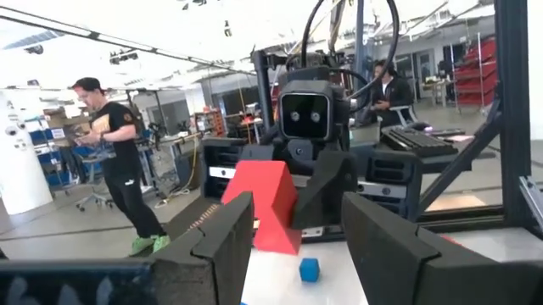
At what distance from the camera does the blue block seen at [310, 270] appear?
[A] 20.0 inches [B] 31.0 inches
A
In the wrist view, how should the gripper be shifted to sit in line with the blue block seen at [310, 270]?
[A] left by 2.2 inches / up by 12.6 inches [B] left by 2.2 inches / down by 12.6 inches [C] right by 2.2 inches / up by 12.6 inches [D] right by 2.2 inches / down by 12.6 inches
D
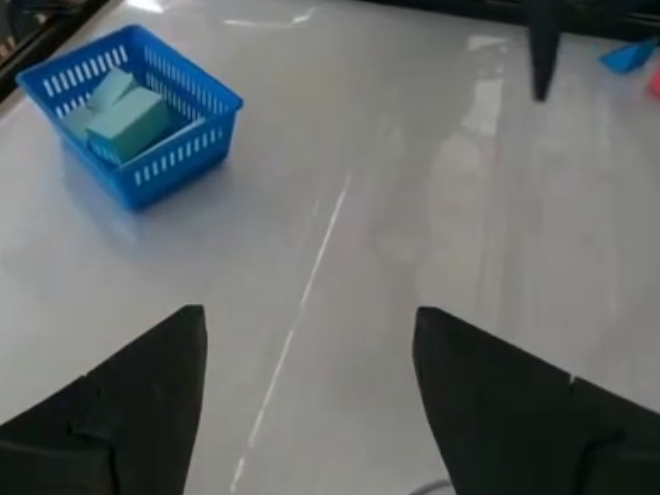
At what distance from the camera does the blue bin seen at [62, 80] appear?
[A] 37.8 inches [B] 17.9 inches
B
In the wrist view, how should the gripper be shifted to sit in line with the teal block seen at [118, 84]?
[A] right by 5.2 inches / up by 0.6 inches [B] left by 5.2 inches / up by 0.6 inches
B
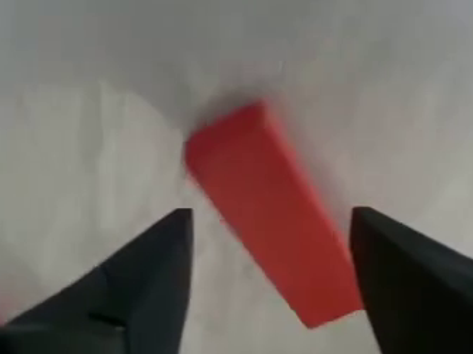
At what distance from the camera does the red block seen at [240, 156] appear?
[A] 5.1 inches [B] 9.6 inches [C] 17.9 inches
A
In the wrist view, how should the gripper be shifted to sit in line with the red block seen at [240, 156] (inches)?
left by 0.4 inches / up by 0.4 inches
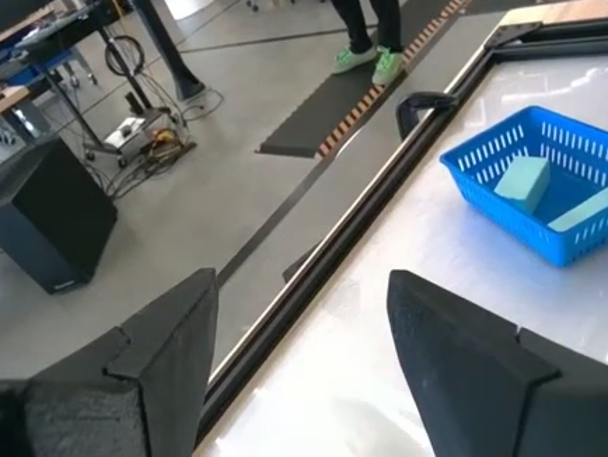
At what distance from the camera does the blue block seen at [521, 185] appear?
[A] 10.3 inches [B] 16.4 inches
B
